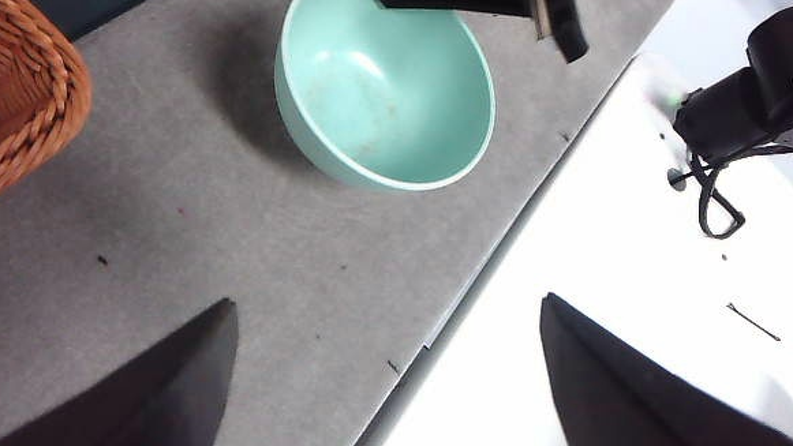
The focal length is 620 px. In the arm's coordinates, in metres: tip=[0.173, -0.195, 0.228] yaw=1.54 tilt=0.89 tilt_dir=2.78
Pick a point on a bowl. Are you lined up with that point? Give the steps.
Bowl: at (388, 96)
Where the gripper would land if it went straight down: (229, 411)
Gap right in the picture ≈ 0.070 m
Gap up in the picture ≈ 0.176 m
Picture right, in the arm's axes = (cos(yaw), sin(yaw)) = (cos(1.54), sin(1.54)) = (0.031, 1.000)
Picture up, in the arm's axes = (-sin(yaw), cos(yaw)) = (-1.000, 0.031)
Move = gap right × picture right + gap up × picture up = 0.070 × (0.031, 1.000) + 0.176 × (-1.000, 0.031) = (-0.174, 0.075) m
Target = tip + move = (0.173, -0.195) + (-0.174, 0.075) = (-0.001, -0.120) m
Distance to move = √((-0.174)² + 0.075²) = 0.189 m
Lined up (within 0.02 m)? 0.189 ≥ 0.02, so no
